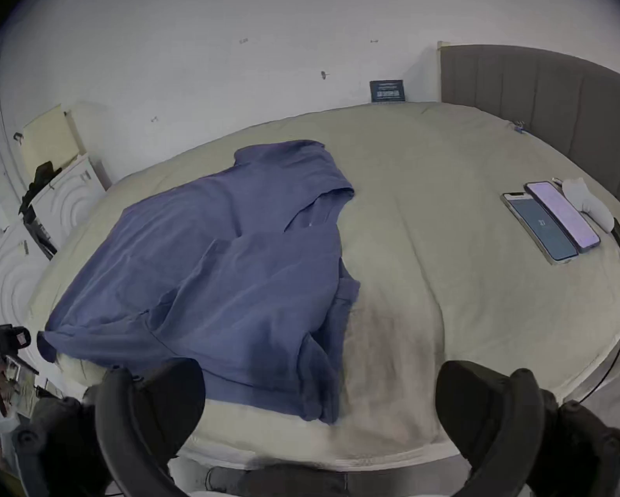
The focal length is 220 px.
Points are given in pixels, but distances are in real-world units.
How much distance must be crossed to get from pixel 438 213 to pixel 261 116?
3.506ft

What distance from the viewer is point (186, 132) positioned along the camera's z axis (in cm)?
102.9

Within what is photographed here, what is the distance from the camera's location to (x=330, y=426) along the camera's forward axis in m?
0.13

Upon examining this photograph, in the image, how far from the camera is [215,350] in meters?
0.20

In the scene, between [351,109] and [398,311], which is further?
[351,109]

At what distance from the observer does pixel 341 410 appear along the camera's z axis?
5.38 inches

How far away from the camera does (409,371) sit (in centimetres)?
14.3

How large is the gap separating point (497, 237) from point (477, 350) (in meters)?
0.15

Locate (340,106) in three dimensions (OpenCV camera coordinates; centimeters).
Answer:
(14.5, -71.9, 97.6)

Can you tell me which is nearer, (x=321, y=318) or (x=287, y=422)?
(x=287, y=422)

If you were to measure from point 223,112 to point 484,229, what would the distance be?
1.23 metres

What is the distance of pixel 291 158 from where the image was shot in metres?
0.42

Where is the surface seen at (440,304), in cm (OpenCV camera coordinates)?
(11.7, 5.0, 17.3)

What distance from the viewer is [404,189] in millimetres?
302

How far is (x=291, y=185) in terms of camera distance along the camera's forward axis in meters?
0.35

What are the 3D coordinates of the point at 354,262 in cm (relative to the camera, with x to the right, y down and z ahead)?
(4.7, 1.5, 23.0)

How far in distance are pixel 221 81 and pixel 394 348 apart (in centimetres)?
127.5

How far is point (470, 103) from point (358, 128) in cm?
53.7

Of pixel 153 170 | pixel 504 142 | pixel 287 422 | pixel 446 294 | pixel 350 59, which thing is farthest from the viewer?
pixel 153 170

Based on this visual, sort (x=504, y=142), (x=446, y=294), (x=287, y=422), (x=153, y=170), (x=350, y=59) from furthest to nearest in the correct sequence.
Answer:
(x=153, y=170) > (x=350, y=59) > (x=504, y=142) > (x=446, y=294) > (x=287, y=422)

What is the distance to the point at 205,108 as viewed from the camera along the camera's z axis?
0.95m

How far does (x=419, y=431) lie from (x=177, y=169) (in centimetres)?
93.9
